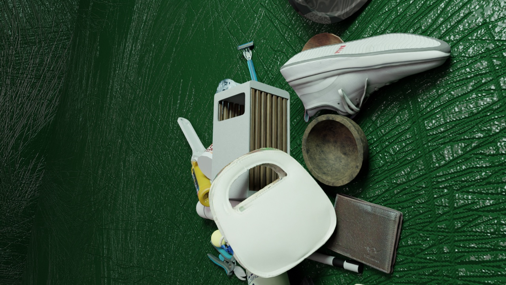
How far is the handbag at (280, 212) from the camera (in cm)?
63.4
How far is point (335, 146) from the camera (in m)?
0.596
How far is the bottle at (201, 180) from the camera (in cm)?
89.2
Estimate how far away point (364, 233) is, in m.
0.576
